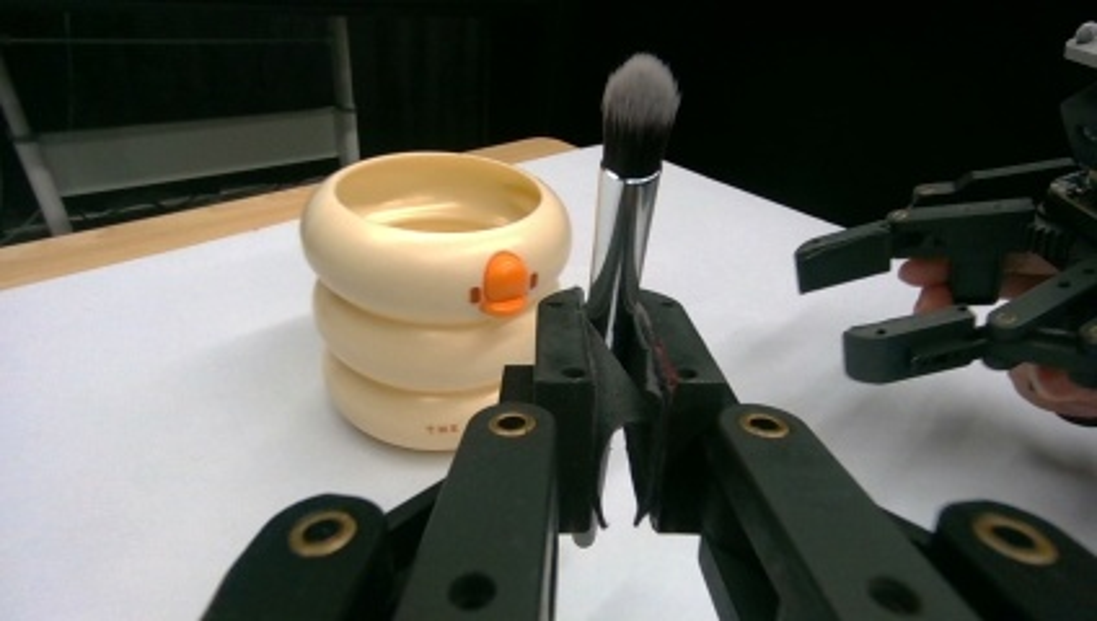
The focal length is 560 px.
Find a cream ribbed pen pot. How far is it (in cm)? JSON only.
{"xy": [435, 304], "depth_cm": 18.6}
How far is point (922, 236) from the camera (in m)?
0.237
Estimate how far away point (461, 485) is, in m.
0.060
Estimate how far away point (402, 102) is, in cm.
218.1
